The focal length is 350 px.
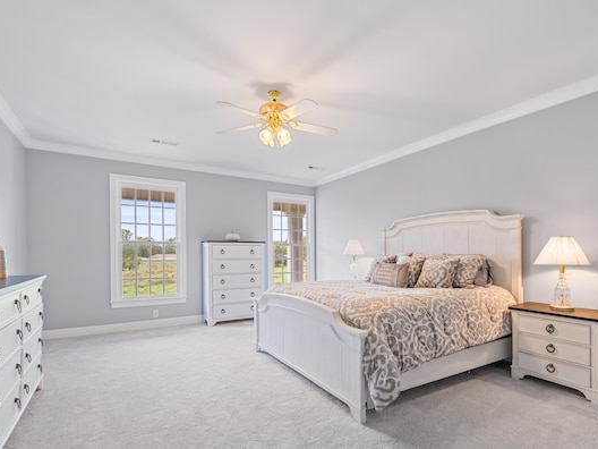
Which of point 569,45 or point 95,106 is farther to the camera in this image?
point 95,106

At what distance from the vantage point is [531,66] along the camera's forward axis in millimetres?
2629

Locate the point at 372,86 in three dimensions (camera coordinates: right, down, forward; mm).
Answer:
(639, -1191, 2997)

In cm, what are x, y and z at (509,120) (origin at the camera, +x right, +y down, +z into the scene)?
(221, -109, 353)

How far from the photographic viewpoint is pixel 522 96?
10.4 ft

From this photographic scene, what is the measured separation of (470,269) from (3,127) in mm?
5023

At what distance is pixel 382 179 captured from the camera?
208 inches

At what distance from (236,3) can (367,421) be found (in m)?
2.75

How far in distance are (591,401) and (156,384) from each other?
11.5 ft

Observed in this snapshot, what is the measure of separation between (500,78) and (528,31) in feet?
2.20

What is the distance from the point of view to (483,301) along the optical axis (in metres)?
3.07

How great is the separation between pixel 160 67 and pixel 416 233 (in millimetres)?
3414

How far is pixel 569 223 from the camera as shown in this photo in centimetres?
302

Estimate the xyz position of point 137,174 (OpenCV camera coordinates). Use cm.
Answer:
(-241, -76, 546)

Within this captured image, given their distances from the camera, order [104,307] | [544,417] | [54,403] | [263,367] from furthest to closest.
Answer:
[104,307]
[263,367]
[54,403]
[544,417]

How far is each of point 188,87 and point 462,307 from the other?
9.91 ft

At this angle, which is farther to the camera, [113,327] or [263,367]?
[113,327]

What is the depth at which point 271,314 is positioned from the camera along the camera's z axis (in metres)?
3.76

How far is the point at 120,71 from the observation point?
286cm

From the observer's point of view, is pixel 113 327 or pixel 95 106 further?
pixel 113 327

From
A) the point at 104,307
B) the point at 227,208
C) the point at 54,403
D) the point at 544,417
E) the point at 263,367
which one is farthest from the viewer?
the point at 227,208

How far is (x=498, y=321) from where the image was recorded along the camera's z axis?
309 centimetres

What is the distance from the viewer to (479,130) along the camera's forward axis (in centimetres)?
383
